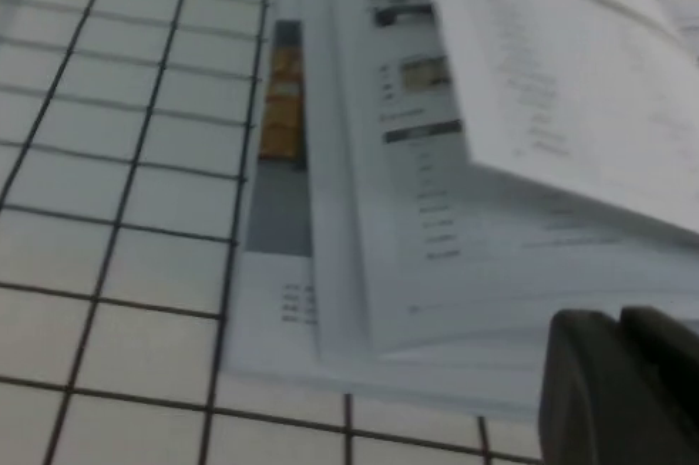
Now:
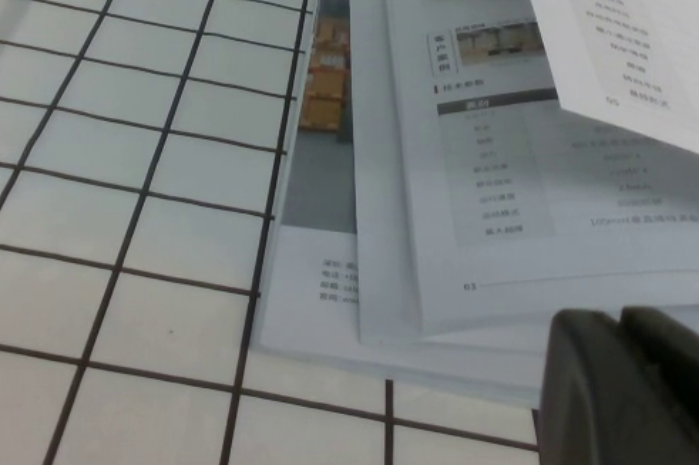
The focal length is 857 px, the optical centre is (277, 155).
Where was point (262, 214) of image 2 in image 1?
[227, 240]
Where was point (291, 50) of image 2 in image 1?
[249, 79]
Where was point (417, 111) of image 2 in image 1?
[366, 139]
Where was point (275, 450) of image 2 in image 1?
[245, 461]
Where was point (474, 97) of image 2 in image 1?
[416, 125]
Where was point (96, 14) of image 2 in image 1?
[63, 52]
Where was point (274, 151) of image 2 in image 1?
[236, 179]
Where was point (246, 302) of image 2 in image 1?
[216, 326]
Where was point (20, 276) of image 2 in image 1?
[7, 311]
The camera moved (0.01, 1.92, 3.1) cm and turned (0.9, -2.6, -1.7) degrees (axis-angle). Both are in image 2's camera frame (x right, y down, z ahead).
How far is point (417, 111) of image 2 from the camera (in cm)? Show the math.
Match in image 1: (366, 139)
Lens distortion: small
Without the rotation = (366, 139) rotated by (-0.9, 2.6, 1.7) degrees = (406, 156)
Parallax in y = 156 - 111 = 45 px
Pixels from centre = 156 - 155 = 1 px
Depth = (focal length * move down - pixels from centre * move ahead) / parallax = (857 * 1.92 - 1 * 3.1) / 45 = (1645.44 - 3.1) / 45 = 1642.34 / 45 = 36.5 cm
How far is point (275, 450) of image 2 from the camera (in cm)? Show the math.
Match in image 1: (245, 461)
Lens distortion: small
Without the rotation = (245, 461) rotated by (-0.9, 2.6, 1.7) degrees = (275, 475)
Parallax in y = 475 - 450 = 25 px
Pixels from centre = 475 - 155 = 320 px
Depth = (focal length * move down - pixels from centre * move ahead) / parallax = (857 * 1.92 - 320 * 3.1) / 25 = (1645.44 - 992) / 25 = 653.44 / 25 = 26.1 cm
